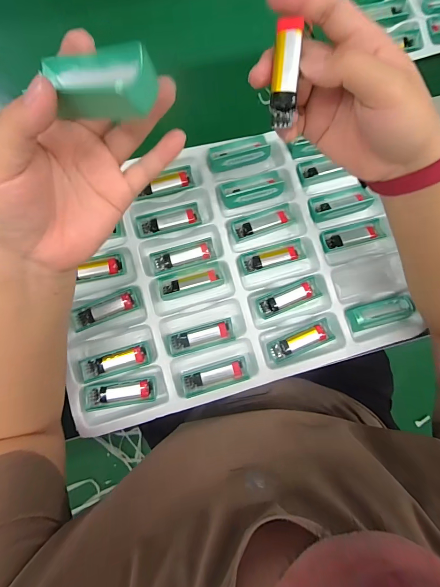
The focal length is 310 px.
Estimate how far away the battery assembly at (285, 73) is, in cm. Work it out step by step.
Edge pixels: (291, 17), (280, 129)
True size ≈ 7.6 cm
Size in pixels = sqrt((291 - 280)^2 + (129 - 17)^2) = 113 px
Distance from the camera = focal length * true size / size in pixels = 310 * 7.6 / 113 = 20.8 cm
